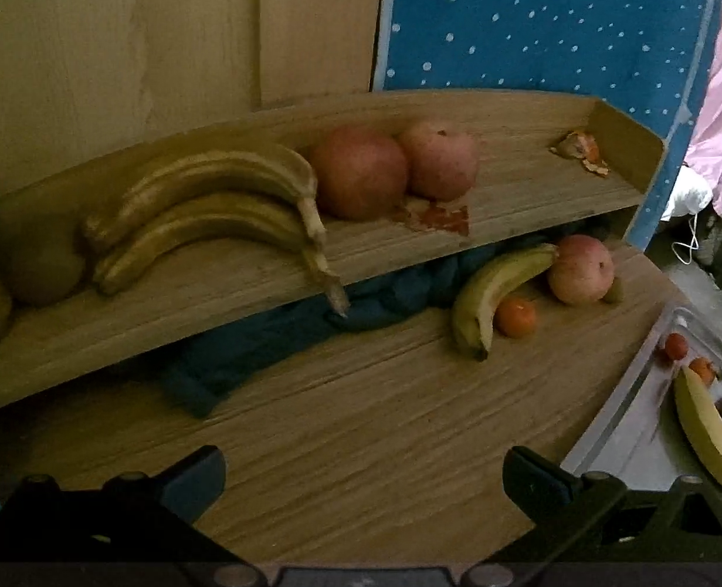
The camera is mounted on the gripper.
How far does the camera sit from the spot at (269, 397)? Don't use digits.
Twenty-eight centimetres.
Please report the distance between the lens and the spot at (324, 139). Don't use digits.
Twenty-nine centimetres.
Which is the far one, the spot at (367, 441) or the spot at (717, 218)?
The spot at (717, 218).
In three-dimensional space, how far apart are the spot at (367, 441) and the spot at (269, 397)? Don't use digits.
Seven centimetres.
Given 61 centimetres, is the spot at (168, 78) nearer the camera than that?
Yes.
